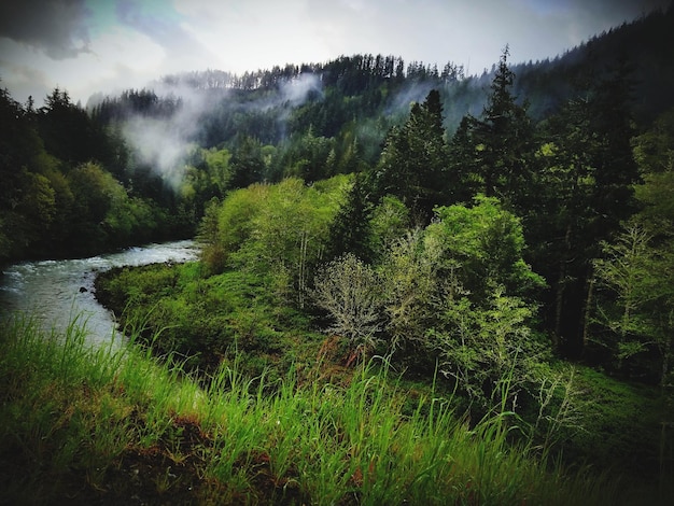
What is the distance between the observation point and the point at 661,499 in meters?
2.77

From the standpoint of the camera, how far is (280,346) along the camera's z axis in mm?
22812

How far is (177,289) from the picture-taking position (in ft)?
104

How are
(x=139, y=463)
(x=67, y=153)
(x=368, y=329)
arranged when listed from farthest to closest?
1. (x=67, y=153)
2. (x=368, y=329)
3. (x=139, y=463)

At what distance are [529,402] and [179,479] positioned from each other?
23.2 meters

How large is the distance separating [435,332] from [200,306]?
16703 millimetres

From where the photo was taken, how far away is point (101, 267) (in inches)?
1548

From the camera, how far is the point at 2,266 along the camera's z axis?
101ft

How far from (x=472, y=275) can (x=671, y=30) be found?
28.2m

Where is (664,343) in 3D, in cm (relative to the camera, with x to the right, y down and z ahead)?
(1971, 547, 2019)

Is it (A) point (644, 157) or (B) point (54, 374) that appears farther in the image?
(A) point (644, 157)

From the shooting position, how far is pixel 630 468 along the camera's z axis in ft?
47.4

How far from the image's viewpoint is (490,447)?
9.53 ft

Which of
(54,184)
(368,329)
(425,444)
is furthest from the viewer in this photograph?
(54,184)

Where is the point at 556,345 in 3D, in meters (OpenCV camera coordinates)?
(17.03, 7.15, 26.09)

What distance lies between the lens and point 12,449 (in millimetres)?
2100

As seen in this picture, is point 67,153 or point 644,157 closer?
point 644,157

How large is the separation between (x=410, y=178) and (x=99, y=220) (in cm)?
4737

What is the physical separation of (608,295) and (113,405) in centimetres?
3323

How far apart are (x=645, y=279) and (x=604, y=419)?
765 centimetres

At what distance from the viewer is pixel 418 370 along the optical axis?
21.9 metres

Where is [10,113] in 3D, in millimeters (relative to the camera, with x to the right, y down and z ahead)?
(-19510, -8325, 20047)
